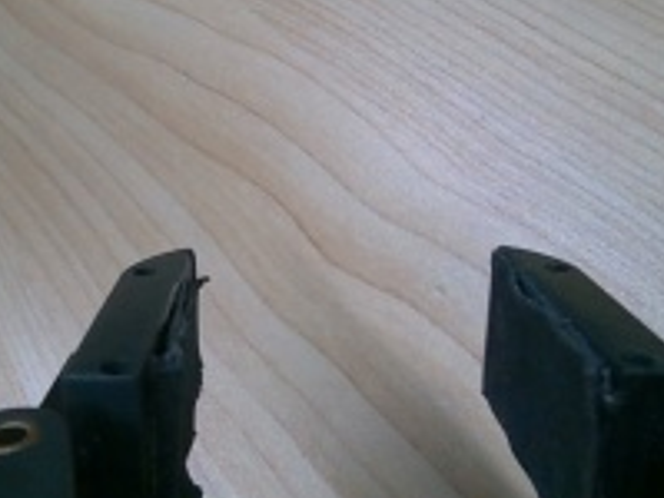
* **pixel x=439, y=293 camera depth (cm):** 14
* **pixel x=400, y=473 distance from lens (cm):** 13
* **farther from camera (pixel x=625, y=373 vs pixel x=260, y=290):** pixel x=260, y=290
* **pixel x=87, y=383 camera range (cm):** 7
* **pixel x=61, y=131 depth value (cm):** 19
* **distance camera to pixel x=34, y=453 (cm):** 6
